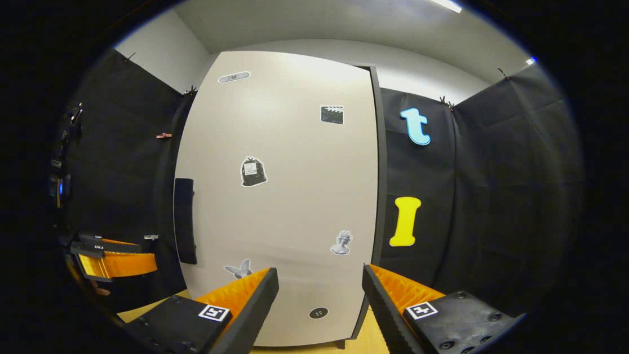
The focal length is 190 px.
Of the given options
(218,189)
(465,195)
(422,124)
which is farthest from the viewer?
(422,124)

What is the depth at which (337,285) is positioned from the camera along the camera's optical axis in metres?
0.268

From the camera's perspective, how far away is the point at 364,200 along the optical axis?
0.294 meters

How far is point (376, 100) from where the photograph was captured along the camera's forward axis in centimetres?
32.4

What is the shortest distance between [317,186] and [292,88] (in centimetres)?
21.1

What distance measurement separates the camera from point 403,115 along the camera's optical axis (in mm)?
876

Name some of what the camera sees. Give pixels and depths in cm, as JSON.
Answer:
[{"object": "door", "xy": [282, 200], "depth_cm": 27.2}]

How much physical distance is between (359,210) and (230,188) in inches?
8.42

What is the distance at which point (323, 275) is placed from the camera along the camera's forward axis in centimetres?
26.7

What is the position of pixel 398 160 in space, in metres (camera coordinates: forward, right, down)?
(0.847, 0.426, -0.099)

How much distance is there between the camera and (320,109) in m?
0.304

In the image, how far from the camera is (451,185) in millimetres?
804

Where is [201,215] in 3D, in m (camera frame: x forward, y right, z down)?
(0.242, -0.182, 0.068)

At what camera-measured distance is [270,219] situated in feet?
0.869

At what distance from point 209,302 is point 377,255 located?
0.951 ft

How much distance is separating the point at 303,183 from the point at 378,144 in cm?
15.8

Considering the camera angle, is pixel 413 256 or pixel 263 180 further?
pixel 413 256

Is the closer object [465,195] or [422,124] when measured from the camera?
[465,195]
